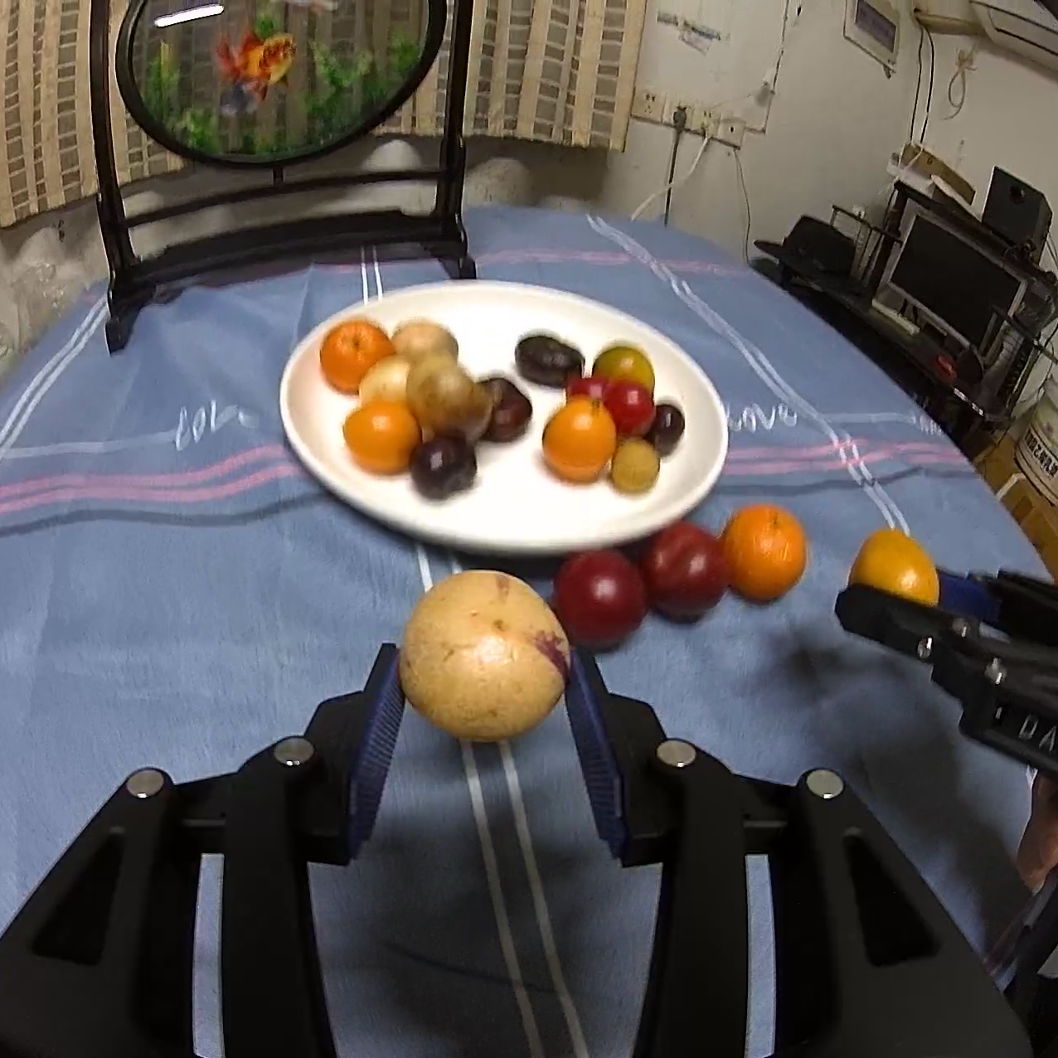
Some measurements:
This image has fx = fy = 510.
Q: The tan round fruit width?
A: My estimate is 0.038 m.
